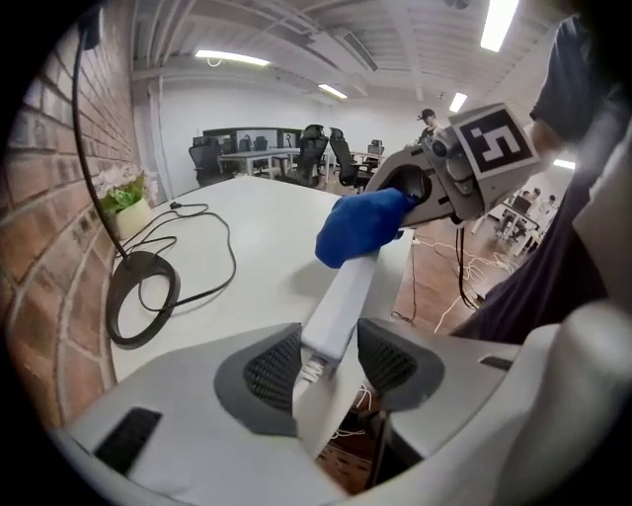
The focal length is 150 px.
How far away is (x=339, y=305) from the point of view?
10.5 cm

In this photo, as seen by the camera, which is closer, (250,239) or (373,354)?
(373,354)

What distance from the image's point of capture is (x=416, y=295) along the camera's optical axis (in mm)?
1060

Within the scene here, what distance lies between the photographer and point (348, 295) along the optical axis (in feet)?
0.37

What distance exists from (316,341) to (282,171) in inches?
88.75

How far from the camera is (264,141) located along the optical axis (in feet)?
10.98

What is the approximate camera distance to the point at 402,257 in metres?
0.24

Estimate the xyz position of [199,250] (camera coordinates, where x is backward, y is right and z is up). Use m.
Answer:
(-0.216, -0.228, -0.006)

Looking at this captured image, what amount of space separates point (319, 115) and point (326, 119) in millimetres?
304

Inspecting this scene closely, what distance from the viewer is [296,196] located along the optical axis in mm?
444

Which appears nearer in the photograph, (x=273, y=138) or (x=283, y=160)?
(x=283, y=160)

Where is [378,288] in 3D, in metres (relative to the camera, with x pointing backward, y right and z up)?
(-0.189, 0.066, -0.054)

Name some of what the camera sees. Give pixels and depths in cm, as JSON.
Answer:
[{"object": "power strip", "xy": [341, 296], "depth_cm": 11.1}]

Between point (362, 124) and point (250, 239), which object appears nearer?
point (250, 239)

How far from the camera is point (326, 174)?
3451 mm

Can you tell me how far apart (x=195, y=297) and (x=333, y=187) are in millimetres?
3425

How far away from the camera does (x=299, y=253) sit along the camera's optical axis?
23.5 cm

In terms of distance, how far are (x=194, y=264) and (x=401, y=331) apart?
0.928ft
